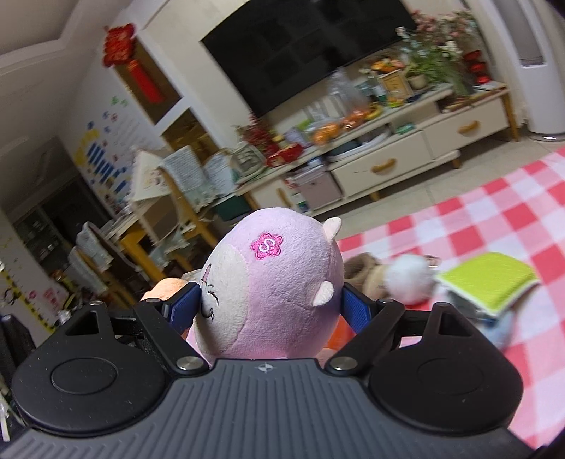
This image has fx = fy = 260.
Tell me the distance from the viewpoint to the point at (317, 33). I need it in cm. Its depth is about 110.8cm.
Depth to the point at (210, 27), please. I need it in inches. About 51.2in.
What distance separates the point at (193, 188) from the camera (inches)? 64.6in.
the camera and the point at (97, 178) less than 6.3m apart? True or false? True.
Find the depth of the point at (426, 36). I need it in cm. The point at (426, 36) sits about 87.0cm away.
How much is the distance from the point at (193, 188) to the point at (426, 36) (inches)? Best guess: 64.1in.
